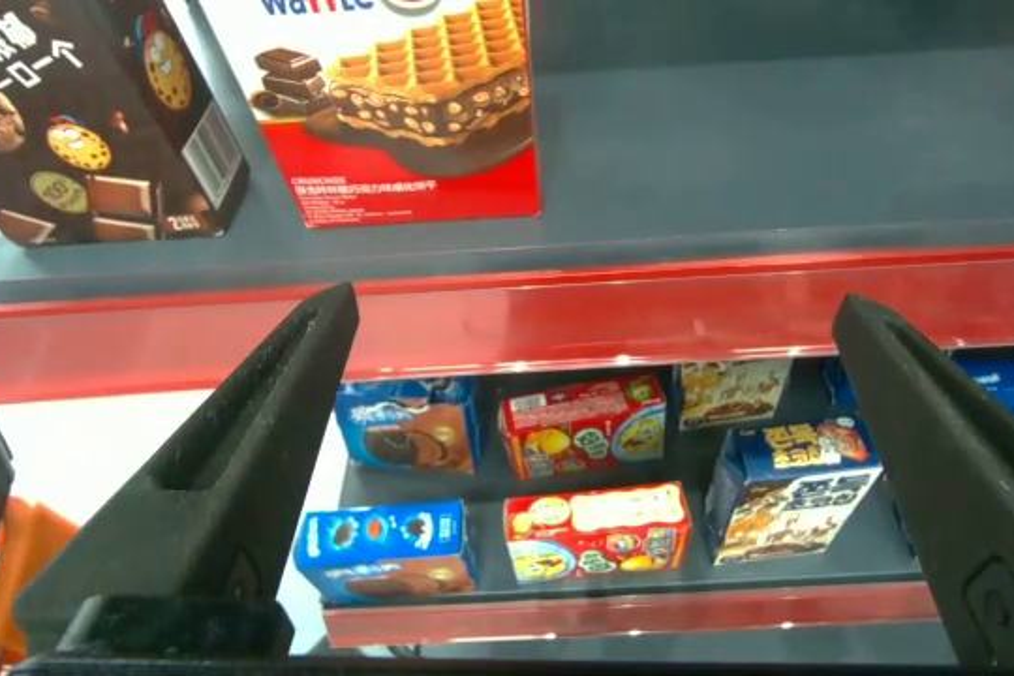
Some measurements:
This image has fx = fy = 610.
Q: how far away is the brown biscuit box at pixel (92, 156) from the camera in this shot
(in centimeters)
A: 20.8 centimeters
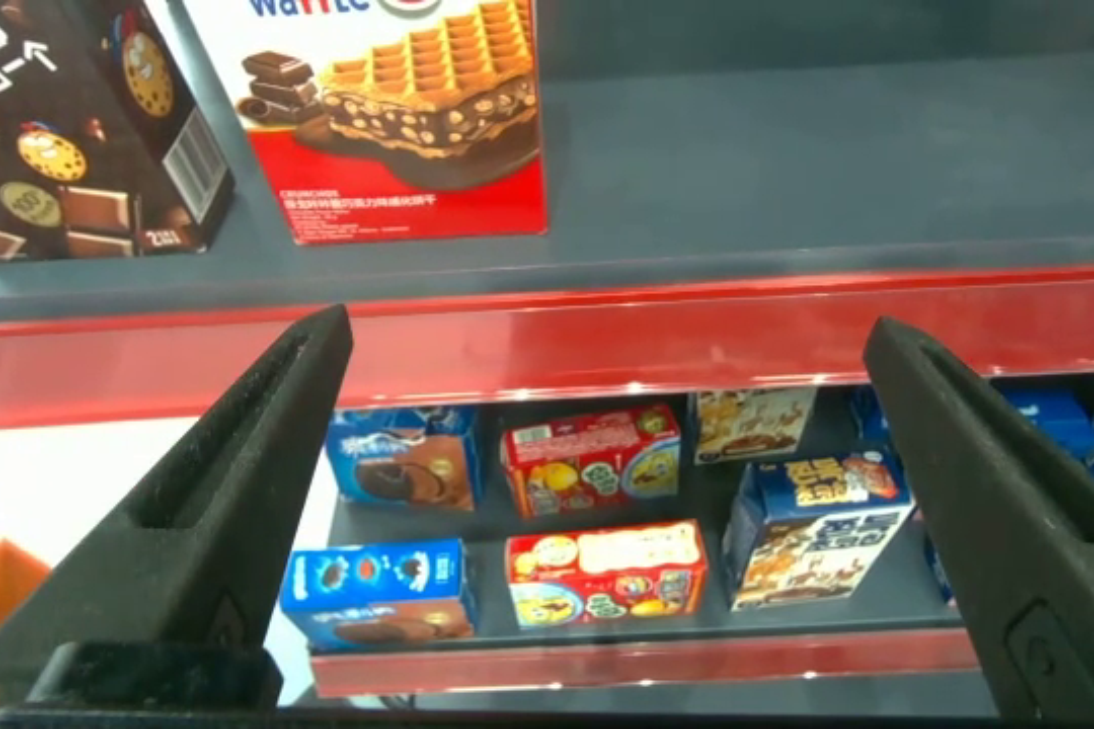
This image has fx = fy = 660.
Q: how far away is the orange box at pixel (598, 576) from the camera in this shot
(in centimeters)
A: 48.3 centimeters
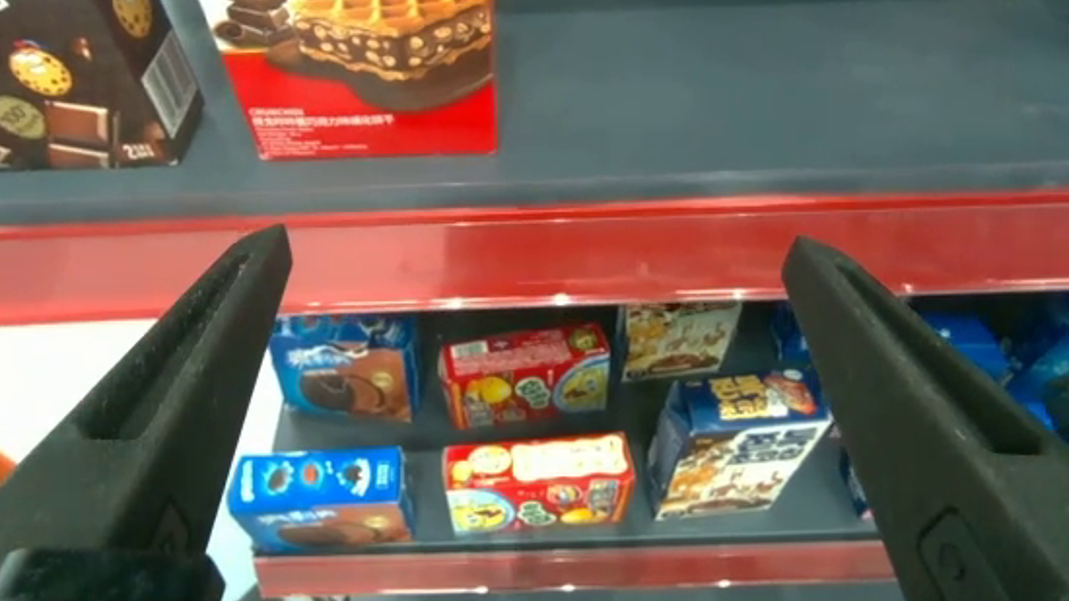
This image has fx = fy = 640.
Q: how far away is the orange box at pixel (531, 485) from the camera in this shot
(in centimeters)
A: 48.9 centimeters
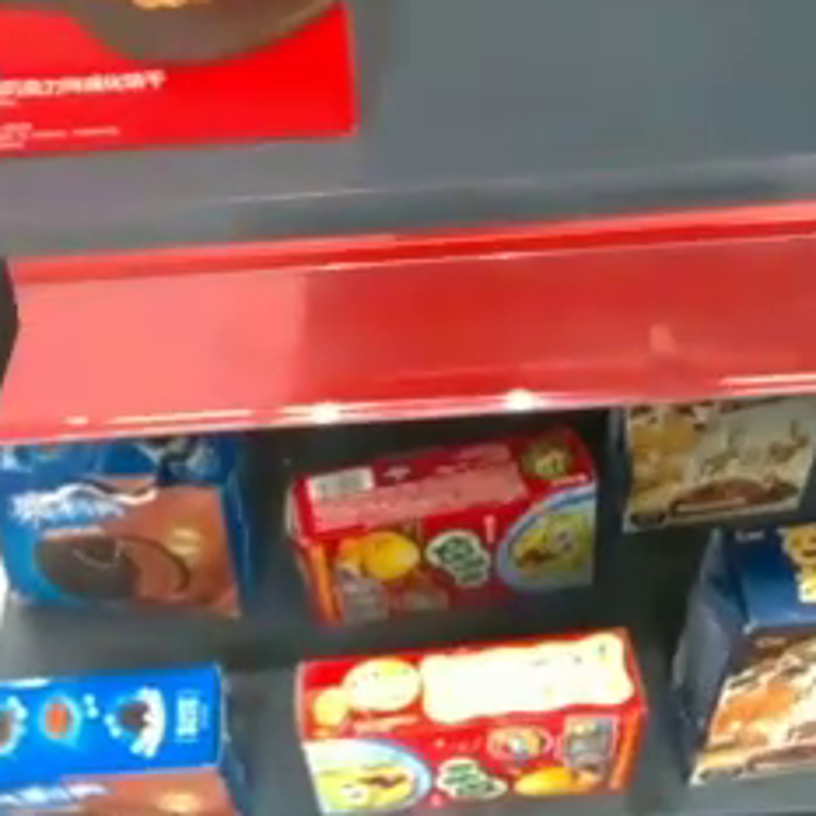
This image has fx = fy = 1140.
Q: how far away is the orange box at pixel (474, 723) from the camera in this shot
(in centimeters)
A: 48.2 centimeters
